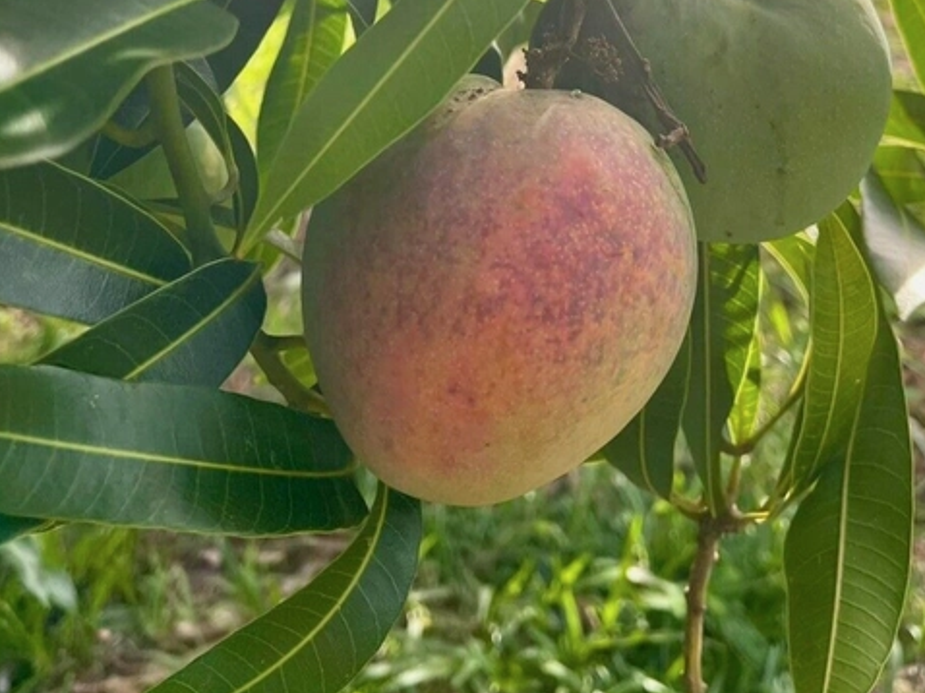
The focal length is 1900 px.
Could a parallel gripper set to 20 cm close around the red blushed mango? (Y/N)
Y.

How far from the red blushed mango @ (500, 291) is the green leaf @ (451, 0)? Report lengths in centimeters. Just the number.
7.3

